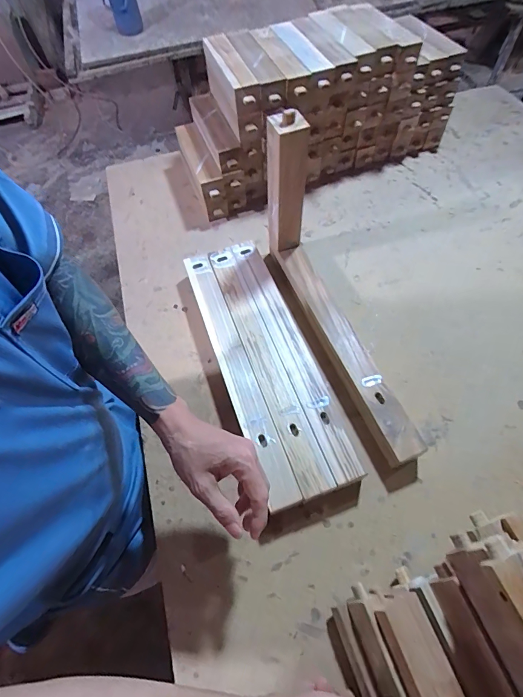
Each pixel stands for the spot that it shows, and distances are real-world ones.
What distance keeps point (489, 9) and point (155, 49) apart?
170.9 centimetres

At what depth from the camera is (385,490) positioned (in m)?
0.501

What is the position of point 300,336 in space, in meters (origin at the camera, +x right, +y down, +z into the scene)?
(0.063, -0.019, 0.581)

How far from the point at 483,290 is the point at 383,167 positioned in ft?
1.252

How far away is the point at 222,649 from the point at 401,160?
952mm

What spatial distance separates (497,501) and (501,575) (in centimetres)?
20.0

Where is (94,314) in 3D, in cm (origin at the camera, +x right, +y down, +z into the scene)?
(-17.5, -3.6, 37.8)

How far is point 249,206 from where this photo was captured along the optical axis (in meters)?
0.789

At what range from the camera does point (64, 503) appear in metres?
0.318

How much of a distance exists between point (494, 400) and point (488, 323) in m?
0.135

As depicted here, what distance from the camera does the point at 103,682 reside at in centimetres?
29.3

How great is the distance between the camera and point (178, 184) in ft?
2.856

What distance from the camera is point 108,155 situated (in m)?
2.333

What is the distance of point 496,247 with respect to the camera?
68.3cm

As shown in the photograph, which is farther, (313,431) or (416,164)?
(416,164)

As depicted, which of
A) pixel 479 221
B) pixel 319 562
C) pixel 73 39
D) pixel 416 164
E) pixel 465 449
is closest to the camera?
pixel 319 562

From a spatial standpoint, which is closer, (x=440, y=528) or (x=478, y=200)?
(x=440, y=528)

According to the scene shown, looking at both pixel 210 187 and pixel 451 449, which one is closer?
pixel 451 449

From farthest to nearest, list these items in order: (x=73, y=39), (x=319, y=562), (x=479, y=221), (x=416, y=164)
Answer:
(x=73, y=39), (x=416, y=164), (x=479, y=221), (x=319, y=562)

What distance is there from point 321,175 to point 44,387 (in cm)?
76.2

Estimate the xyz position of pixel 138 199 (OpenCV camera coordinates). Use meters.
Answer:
(-0.285, -0.345, 0.836)

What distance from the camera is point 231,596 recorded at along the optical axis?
0.445 meters

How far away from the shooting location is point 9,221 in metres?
0.304
